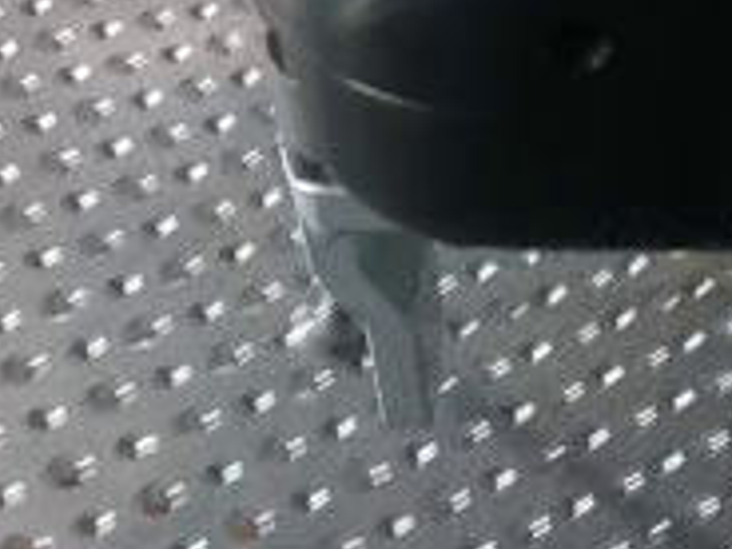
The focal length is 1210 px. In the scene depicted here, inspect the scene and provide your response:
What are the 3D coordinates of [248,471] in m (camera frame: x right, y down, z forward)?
(-0.026, 0.045, 0.279)

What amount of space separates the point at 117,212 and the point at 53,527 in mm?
87

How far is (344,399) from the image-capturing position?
0.963ft

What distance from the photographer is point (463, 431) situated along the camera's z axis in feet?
0.96

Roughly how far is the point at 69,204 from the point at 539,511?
140mm

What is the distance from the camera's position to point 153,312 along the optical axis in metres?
0.30

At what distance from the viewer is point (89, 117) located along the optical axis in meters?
0.34

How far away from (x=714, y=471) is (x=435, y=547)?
0.08m

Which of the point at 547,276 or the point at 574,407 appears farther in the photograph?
the point at 547,276

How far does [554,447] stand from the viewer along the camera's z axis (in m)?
0.29

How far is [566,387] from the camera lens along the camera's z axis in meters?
0.30

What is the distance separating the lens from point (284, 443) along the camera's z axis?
0.28 metres

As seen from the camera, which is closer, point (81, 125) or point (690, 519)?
point (690, 519)

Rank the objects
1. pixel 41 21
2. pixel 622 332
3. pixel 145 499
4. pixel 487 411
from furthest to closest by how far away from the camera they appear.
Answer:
pixel 41 21
pixel 622 332
pixel 487 411
pixel 145 499

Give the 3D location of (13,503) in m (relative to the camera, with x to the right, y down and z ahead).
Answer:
(-0.073, 0.049, 0.268)

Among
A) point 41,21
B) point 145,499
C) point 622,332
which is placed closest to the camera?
point 145,499

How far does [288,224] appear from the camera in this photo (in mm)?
325

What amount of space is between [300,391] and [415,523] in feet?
0.14

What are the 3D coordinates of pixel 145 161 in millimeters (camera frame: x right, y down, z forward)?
(-57, -29, 331)

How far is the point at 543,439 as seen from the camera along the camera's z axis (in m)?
0.29

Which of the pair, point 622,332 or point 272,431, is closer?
point 272,431

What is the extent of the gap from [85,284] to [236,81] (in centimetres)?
8.3

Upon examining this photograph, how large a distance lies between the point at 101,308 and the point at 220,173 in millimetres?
52
